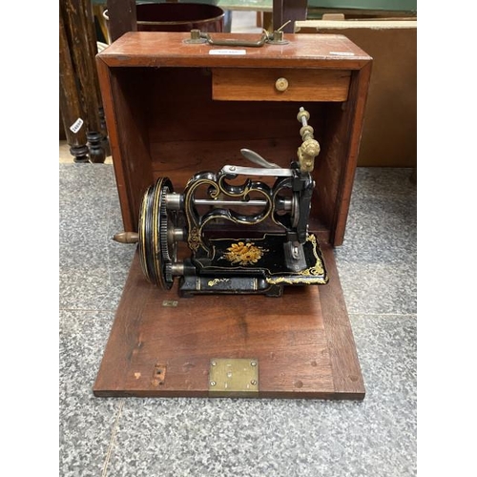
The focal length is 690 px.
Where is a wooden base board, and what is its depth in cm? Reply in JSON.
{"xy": [229, 332], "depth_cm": 89.5}
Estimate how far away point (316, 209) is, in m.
1.123
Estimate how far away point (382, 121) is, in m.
1.247
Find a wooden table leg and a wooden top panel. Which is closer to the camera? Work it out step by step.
Wooden table leg: pixel (71, 99), depth ≈ 141.6 cm
Wooden top panel: pixel (254, 56), depth ≈ 88.1 cm
Compare the depths: 88.1 < 141.6
Answer: wooden top panel
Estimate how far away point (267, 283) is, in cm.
93.8
